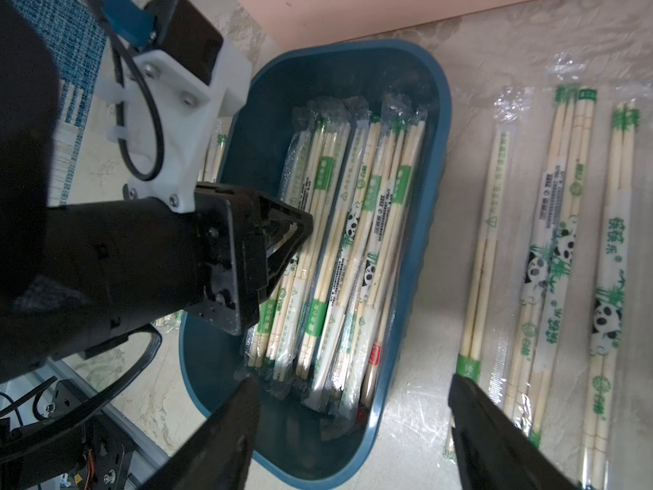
I need to point straight at the dark teal storage box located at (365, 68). How much left/right, how much up/down?
A: 0.5 centimeters to the right and 10.3 centimeters up
B: 0.5 centimeters to the right and 10.3 centimeters down
-> A
Along the direction of approach, how far does the dark teal storage box lie ahead of the tips?
A: 21.5 centimeters
B: 15.2 centimeters
C: 43.3 centimeters
D: 30.6 centimeters
-> B
